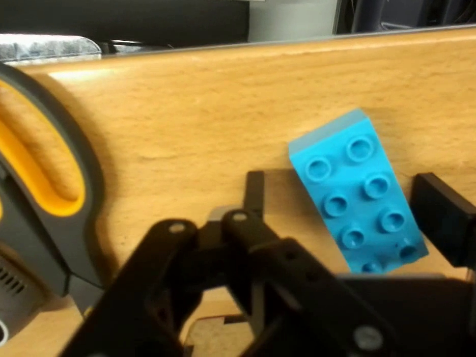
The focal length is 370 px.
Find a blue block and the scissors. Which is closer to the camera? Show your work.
Blue block: pixel (337, 156), depth ≈ 14.5 cm
Scissors: pixel (40, 221), depth ≈ 16.6 cm
Compare the depths: 14.5 < 16.6
Closer to the camera: blue block
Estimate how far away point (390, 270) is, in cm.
15.8
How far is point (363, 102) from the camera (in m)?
0.154
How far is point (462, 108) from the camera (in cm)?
15.6
